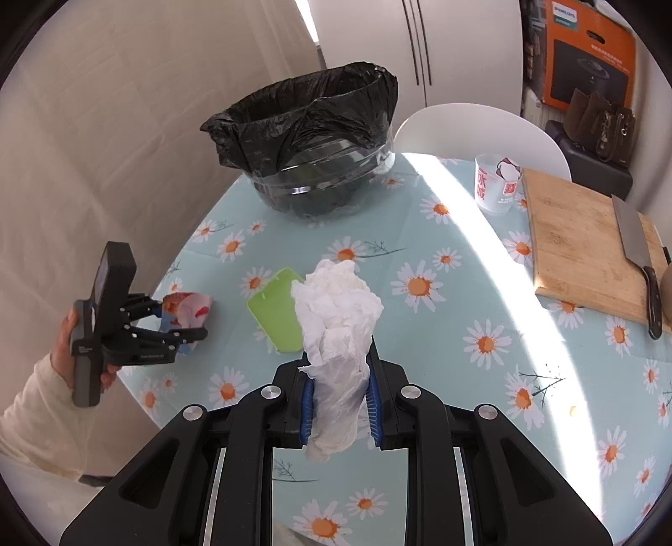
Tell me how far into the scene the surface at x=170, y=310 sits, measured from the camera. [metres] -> Close to 0.295 meters.
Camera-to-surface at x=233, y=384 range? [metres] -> 0.279 meters or so.
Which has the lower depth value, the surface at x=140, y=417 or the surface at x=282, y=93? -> The surface at x=282, y=93, by the look of it.
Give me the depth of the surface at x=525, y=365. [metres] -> 0.207 meters, roughly.
